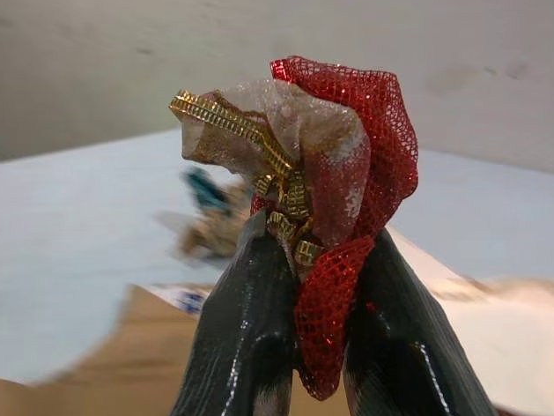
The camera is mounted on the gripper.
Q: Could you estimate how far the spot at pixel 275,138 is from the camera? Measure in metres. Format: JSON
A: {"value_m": 0.067}
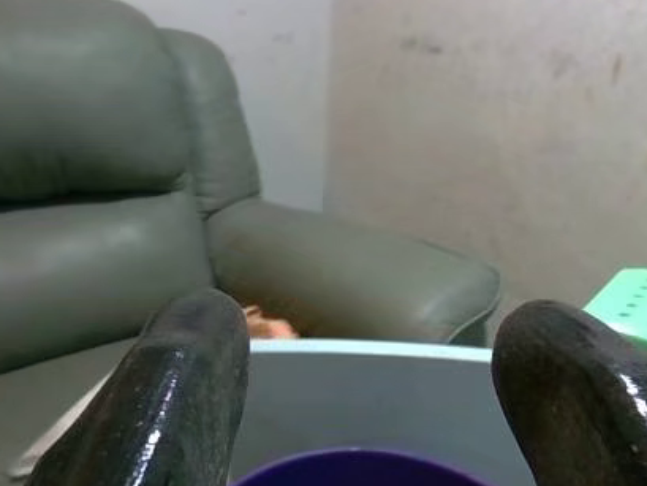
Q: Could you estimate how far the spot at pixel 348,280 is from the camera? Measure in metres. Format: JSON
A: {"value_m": 0.968}
